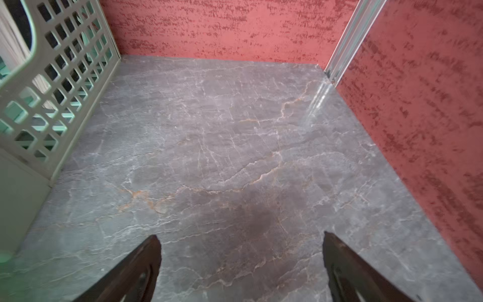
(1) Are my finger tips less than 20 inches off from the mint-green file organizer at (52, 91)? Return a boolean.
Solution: true
